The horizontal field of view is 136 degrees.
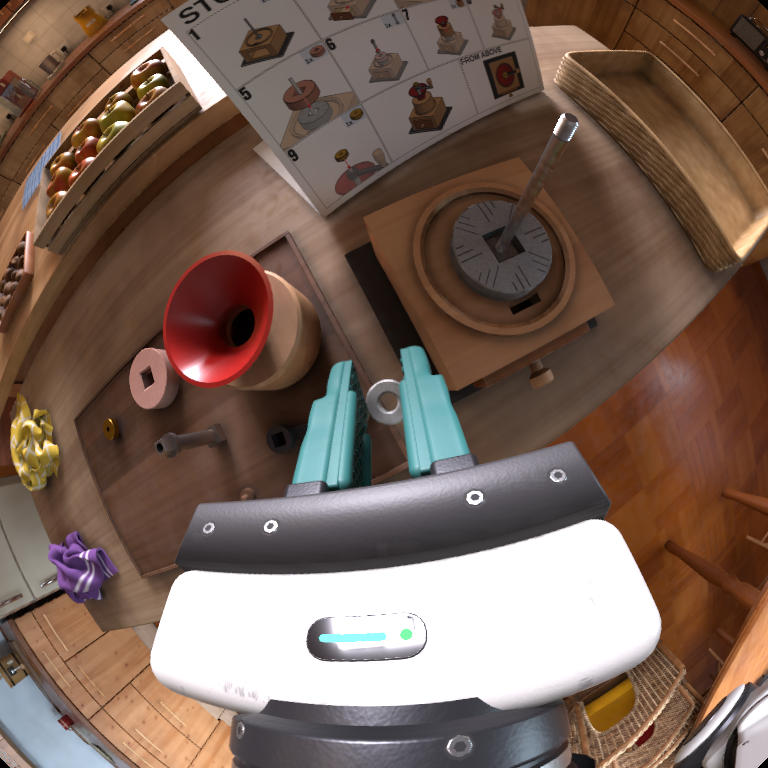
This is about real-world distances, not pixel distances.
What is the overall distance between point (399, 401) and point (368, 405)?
15 millimetres

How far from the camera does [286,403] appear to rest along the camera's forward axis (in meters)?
0.338

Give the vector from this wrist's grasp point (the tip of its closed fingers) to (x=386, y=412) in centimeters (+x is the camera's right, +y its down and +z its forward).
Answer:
(0.2, 1.6, 0.2)

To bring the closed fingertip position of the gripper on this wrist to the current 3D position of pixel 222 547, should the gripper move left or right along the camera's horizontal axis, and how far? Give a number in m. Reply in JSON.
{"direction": "left", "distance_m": 0.035}

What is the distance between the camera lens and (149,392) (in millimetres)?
331

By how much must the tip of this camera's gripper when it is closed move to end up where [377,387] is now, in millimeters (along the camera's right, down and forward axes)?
(-3, 4, 2)

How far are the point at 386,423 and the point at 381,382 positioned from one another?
0.065ft

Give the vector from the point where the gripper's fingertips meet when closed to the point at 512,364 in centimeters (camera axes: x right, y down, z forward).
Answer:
(10.4, -1.4, 9.3)

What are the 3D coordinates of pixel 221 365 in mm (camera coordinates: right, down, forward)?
(-133, -15, 242)

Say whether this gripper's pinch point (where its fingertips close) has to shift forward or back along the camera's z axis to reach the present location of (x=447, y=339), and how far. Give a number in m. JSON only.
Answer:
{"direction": "forward", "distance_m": 0.082}

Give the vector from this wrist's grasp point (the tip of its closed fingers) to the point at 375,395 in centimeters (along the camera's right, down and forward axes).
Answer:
(-0.4, 0.8, 0.2)

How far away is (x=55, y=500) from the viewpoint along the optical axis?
15.98 inches

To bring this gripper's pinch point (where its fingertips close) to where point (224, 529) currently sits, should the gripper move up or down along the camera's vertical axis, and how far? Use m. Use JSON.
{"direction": "down", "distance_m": 0.036}

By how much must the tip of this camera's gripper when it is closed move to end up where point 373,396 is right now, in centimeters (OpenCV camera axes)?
(-0.5, 0.8, 0.3)

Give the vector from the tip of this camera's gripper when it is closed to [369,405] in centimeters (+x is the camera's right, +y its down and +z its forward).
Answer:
(-0.6, 1.3, 0.3)

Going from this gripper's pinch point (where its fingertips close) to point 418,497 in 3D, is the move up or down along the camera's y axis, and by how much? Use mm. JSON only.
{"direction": "down", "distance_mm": 25}

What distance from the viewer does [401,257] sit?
0.786ft

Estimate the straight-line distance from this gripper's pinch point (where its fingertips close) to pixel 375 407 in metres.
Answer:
0.014

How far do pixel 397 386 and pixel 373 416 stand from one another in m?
0.019

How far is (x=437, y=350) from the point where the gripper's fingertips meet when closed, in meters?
0.094
